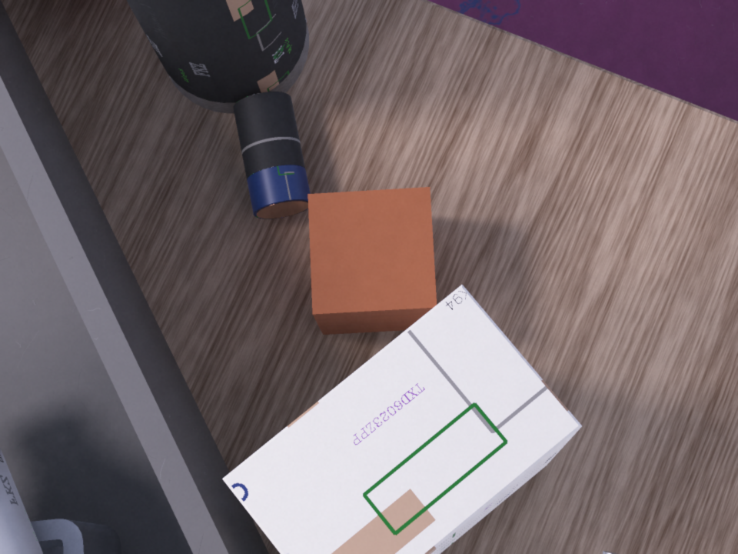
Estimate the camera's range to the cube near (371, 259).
57.2 cm
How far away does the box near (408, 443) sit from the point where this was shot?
44.3 cm
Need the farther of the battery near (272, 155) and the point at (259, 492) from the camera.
the battery near (272, 155)
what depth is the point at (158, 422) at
49.2 cm
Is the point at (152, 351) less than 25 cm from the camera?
no
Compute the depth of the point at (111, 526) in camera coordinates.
60.2 cm
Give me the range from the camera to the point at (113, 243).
61.0 cm
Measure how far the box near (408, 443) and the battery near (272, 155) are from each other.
20.2 cm
